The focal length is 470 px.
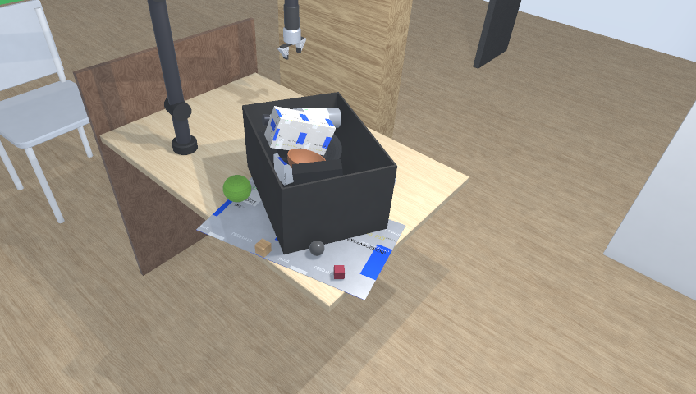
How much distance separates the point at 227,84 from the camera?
1.899 meters

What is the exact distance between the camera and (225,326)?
186.8cm

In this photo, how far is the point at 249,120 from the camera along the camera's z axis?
129.4 cm

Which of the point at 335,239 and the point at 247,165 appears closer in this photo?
the point at 335,239

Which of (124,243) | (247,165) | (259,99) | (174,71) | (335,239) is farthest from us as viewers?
(124,243)

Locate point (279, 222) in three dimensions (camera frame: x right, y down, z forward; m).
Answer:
(-0.173, 0.065, 1.186)

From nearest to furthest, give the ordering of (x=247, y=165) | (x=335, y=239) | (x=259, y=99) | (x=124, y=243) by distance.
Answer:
(x=335, y=239), (x=247, y=165), (x=259, y=99), (x=124, y=243)

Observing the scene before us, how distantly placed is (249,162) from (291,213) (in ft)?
1.258

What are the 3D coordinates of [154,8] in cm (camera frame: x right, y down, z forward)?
(-50.7, -49.4, 123.0)

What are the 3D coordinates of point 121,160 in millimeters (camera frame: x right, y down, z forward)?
(-814, -131, 1683)

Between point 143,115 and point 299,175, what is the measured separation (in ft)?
2.681

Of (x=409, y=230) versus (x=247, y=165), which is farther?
(x=247, y=165)

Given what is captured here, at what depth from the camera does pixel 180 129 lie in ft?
4.827

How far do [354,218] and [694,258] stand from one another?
1.702m

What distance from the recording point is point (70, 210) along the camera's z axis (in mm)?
2307

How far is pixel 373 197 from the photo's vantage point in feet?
3.984

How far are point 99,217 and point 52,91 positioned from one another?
25.39 inches

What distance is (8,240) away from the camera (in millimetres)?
2133

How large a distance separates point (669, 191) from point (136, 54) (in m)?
2.142

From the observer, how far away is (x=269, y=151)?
1484 millimetres

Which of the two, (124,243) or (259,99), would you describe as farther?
(124,243)

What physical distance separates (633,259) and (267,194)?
1.861m

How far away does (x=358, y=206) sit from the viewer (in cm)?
121.4
